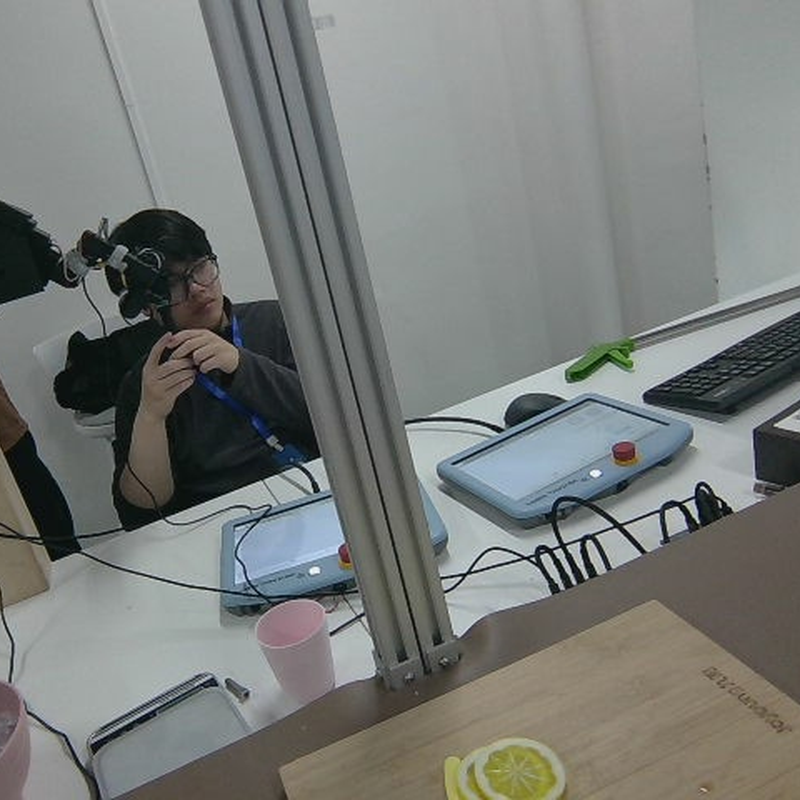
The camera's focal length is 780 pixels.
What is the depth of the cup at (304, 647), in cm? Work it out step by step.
Physical span ≈ 6.3 cm
Endpoints: (271, 664), (327, 636)
Span in the image = sqrt((327 - 271)^2 + (664 - 636)^2) = 63 px
Distance = focal length * physical span / span in the image = 780 * 6.3 / 63 = 78.0 cm
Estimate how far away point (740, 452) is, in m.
1.006
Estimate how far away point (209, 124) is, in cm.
230.8
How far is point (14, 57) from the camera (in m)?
2.114
